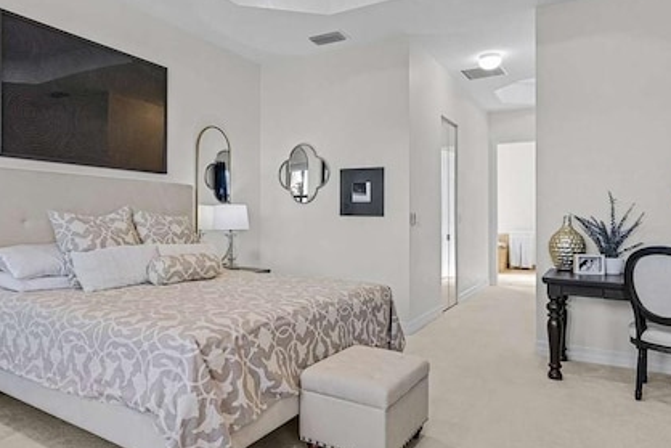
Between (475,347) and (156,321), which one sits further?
(475,347)

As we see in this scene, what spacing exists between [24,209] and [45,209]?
0.45 feet

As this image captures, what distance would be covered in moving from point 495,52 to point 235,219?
322 cm

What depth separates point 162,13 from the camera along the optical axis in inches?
163

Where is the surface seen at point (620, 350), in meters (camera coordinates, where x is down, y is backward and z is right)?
(0.97, -3.87, 2.17)

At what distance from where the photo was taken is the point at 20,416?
2646 millimetres

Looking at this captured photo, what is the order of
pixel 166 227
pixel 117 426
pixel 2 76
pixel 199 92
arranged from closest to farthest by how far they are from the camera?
pixel 117 426 → pixel 2 76 → pixel 166 227 → pixel 199 92

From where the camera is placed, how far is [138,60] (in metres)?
3.98

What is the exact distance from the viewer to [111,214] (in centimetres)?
357

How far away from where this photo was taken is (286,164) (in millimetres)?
5346

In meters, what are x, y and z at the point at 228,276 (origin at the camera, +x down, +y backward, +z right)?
(0.39, -3.59, -0.81)

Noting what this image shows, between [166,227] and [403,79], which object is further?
[403,79]

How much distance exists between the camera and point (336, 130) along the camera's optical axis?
5.06m

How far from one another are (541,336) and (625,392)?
2.94 ft

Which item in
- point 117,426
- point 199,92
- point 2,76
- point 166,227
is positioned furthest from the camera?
point 199,92

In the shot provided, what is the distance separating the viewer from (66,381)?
2.14 meters

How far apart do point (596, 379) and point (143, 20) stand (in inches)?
177

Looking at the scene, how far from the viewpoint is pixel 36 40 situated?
10.5ft

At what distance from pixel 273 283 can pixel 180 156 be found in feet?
6.41

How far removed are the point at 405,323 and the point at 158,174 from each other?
2676mm

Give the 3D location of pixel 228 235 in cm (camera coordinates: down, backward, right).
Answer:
(11, -497, -112)

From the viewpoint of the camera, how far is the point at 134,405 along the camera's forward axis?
73.9 inches
